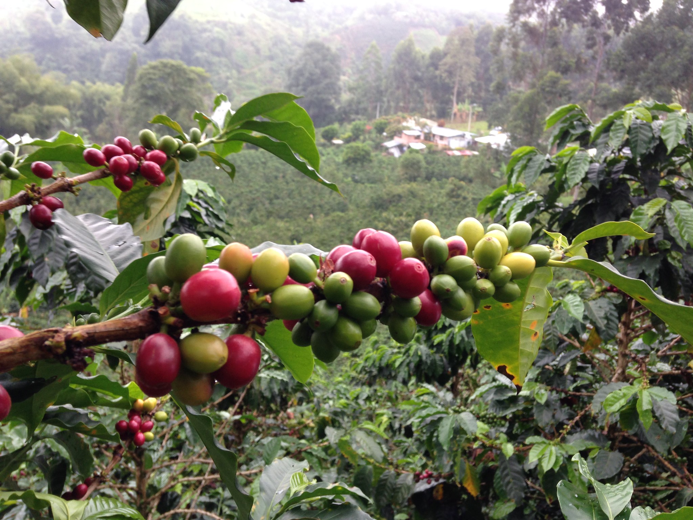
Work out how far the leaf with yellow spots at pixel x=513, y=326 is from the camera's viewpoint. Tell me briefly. About 19.9 centimeters.
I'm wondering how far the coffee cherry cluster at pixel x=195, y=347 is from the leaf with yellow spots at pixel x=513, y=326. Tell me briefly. Close to 12.4 centimeters.
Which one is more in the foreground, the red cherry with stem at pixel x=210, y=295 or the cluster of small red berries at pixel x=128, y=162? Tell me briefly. Closer: the red cherry with stem
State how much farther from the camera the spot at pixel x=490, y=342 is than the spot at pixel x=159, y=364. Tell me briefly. By about 7.4 centimeters.
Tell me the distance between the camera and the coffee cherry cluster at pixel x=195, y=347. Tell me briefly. 13.3 centimeters or so.
